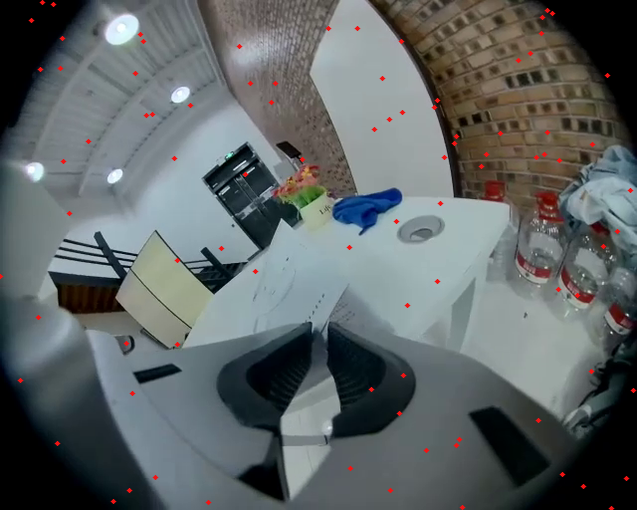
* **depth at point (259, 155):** 4.33 meters
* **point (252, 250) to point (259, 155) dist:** 3.30 meters
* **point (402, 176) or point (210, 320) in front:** point (210, 320)
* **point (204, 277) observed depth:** 3.90 meters
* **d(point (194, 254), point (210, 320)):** 5.72 meters
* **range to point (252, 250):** 5.18 meters
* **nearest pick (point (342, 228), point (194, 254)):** point (342, 228)
